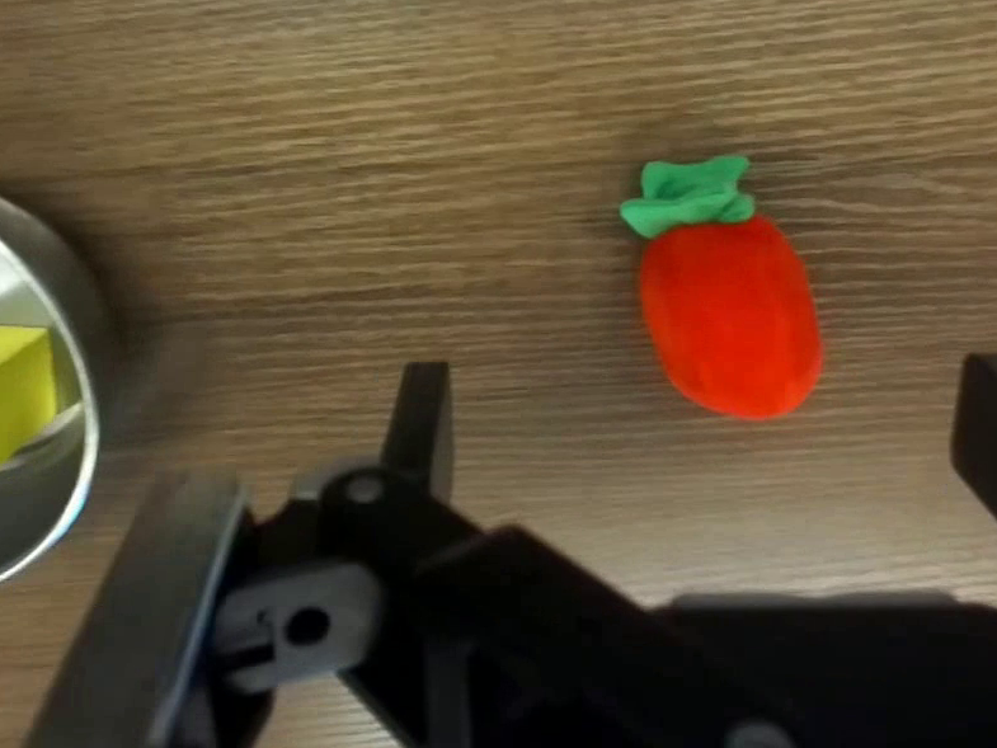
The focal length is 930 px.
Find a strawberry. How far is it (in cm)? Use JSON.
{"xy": [729, 314], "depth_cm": 24.2}
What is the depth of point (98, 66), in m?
0.263
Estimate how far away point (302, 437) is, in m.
0.297
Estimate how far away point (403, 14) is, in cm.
25.9
